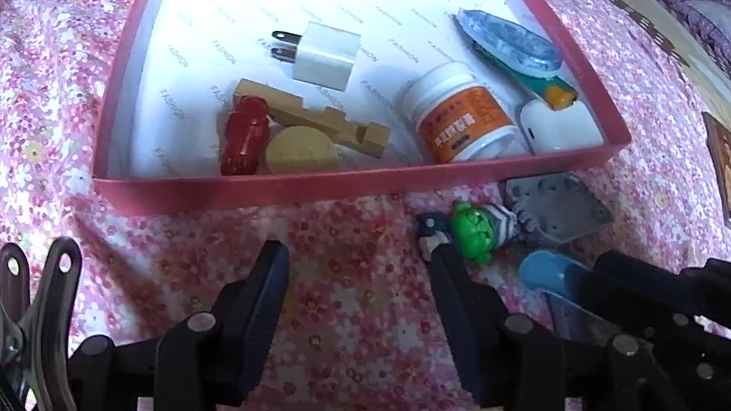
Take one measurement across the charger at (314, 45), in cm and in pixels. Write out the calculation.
Real size ≈ 3.1 cm
Edges: (305, 82), (320, 23)
Apparent size = √((320 - 305)² + (82 - 23)²) = 61 px
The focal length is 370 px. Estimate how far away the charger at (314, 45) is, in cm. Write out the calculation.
Distance from the camera = focal length · real size / apparent size = 370 · 3.1 / 61 = 18.8 cm
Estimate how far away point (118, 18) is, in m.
0.196
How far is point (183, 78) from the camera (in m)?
0.180
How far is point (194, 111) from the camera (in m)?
0.171
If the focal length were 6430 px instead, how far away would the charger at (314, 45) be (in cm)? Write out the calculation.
Distance from the camera = focal length · real size / apparent size = 6430 · 3.1 / 61 = 326.8 cm
